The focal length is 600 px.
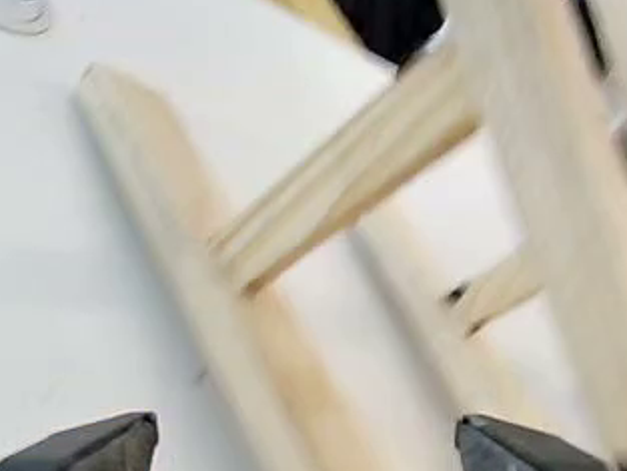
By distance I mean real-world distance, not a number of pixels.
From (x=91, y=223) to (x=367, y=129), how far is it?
0.373ft

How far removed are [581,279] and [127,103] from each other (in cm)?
20.2

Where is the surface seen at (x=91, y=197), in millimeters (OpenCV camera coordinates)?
(-90, -15, 250)

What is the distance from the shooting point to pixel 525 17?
0.484 feet

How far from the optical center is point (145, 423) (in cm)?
9.3

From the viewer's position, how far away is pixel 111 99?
0.27 m

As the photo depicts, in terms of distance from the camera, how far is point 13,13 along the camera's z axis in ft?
0.95

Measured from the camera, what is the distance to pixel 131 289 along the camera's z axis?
9.09 inches

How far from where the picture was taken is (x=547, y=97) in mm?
141

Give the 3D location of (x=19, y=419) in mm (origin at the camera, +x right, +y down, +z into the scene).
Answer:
(-85, 52, 165)

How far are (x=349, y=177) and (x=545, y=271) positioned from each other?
0.09 meters

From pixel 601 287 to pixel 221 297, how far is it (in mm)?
133

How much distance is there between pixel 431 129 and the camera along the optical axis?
18.9 centimetres

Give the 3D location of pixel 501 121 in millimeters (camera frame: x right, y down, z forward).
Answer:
(41, -24, 145)

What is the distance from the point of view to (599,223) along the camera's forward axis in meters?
0.13

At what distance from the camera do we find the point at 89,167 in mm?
261
